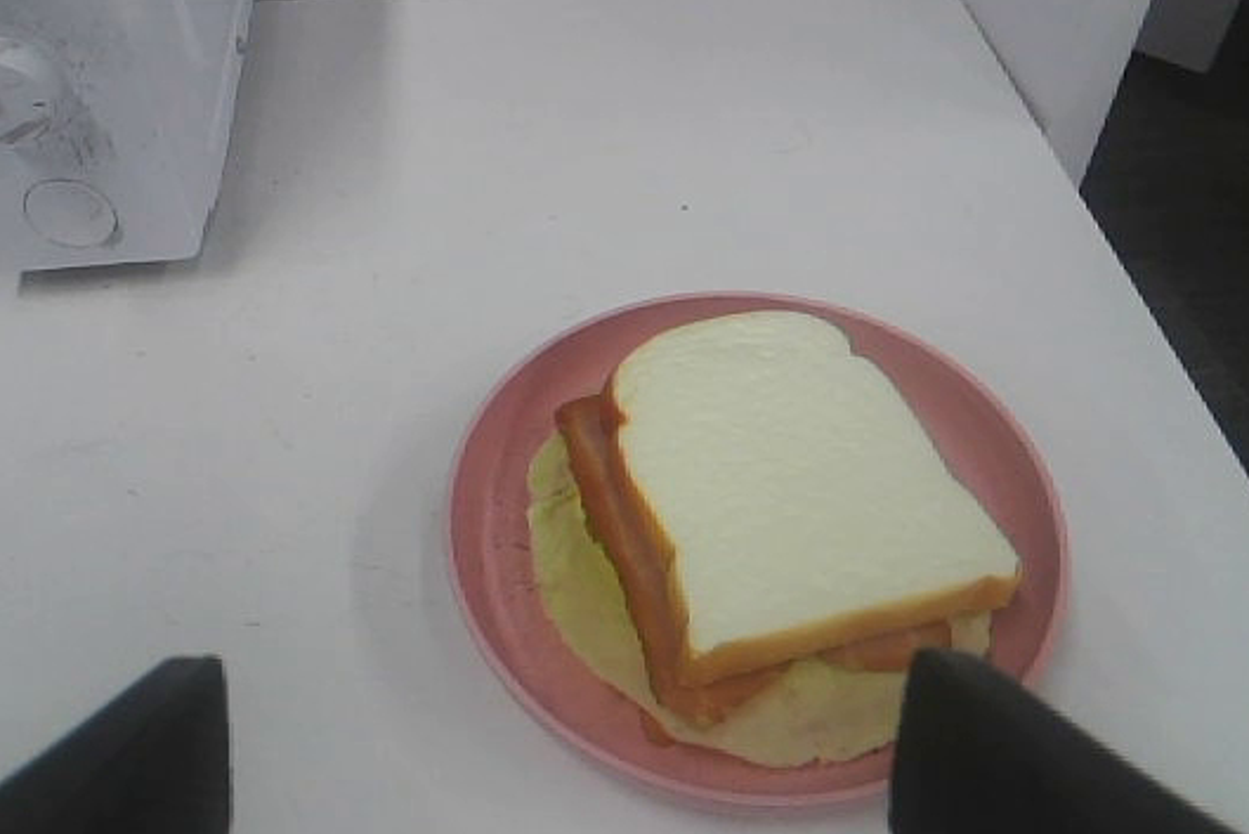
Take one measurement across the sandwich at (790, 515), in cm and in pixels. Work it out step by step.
Physical size ≈ 12.5 cm
Edge pixels: (634, 652), (909, 411)
Size in the image = √((909 - 634)² + (652 - 411)²) = 366 px
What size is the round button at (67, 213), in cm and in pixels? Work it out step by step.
Physical size ≈ 3.5 cm
Edge pixels: (27, 213), (114, 213)
Size in the image = 114 - 27 = 87 px
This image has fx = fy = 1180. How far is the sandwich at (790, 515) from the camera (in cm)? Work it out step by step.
Distance = focal length · physical size / size in the image = 1180 · 12.5 / 366 = 40.3 cm
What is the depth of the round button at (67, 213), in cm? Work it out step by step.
Distance = focal length · physical size / size in the image = 1180 · 3.5 / 87 = 47.5 cm
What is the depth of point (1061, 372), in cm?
47.7
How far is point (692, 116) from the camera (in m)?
0.601
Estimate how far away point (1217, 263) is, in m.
1.485
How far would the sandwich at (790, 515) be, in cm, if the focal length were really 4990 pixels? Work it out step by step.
Distance = focal length · physical size / size in the image = 4990 · 12.5 / 366 = 170.4 cm
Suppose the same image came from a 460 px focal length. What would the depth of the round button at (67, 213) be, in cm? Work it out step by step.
Distance = focal length · physical size / size in the image = 460 · 3.5 / 87 = 18.5 cm
